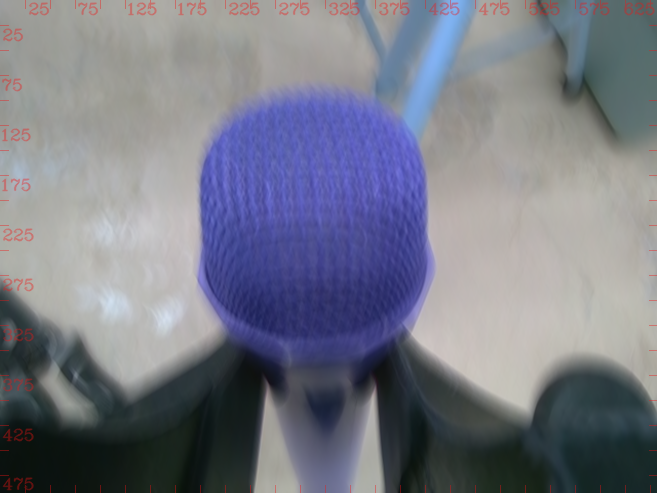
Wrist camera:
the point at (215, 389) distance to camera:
3.3in.
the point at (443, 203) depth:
14.8in.
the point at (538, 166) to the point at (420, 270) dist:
14.5in.
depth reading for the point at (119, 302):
12.3in.
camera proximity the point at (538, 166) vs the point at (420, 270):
The point at (420, 270).
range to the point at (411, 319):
3.6in.
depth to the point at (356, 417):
5.4in.
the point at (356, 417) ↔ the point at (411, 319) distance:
2.3in.
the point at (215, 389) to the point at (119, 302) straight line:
10.2in.
